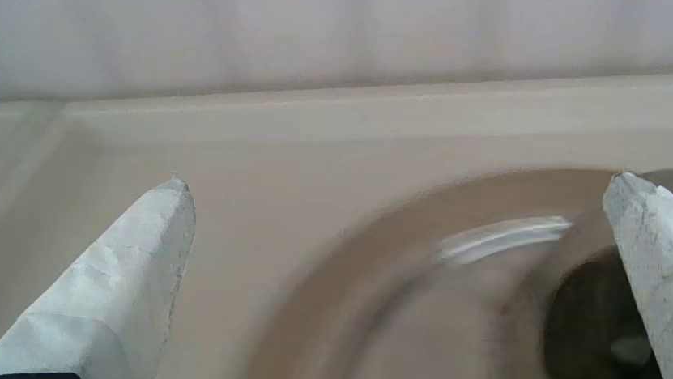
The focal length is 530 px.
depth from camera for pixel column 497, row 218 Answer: 8.8 in.
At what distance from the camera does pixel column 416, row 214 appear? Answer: 9.0 in.
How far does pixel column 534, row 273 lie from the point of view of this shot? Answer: 8.2 in.
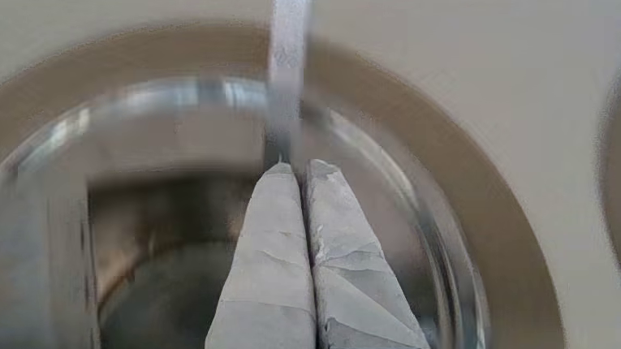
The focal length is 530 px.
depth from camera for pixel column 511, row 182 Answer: 11.2 in.
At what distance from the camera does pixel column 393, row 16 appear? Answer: 12.7 in.
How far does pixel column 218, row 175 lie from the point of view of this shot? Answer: 10.4 in.
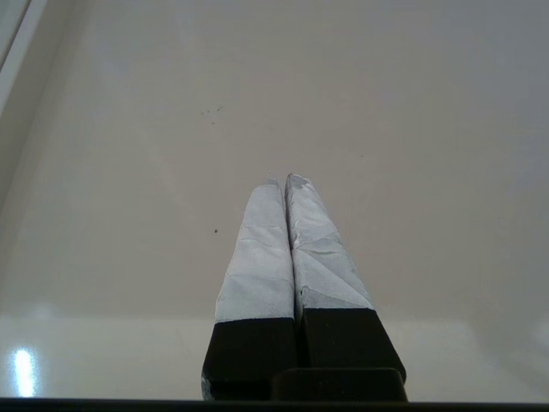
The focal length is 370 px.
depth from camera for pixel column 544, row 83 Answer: 11.2 in.
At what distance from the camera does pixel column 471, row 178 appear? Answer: 10.0 in.
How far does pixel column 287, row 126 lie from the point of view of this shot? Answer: 10.9 in.
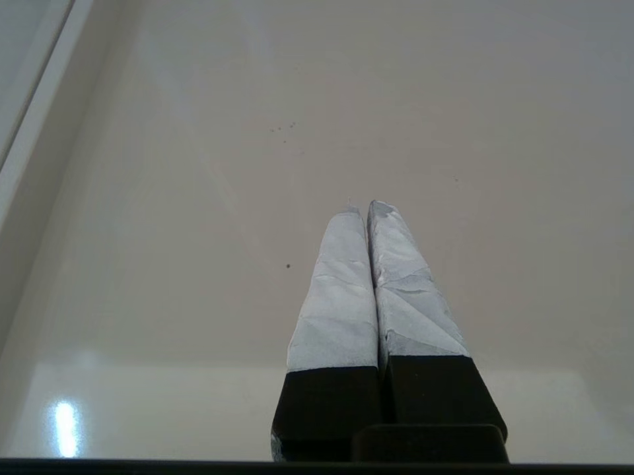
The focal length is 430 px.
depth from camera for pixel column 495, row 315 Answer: 8.6 in.
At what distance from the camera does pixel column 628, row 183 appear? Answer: 9.5 in.
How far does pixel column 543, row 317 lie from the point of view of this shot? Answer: 8.5 in.
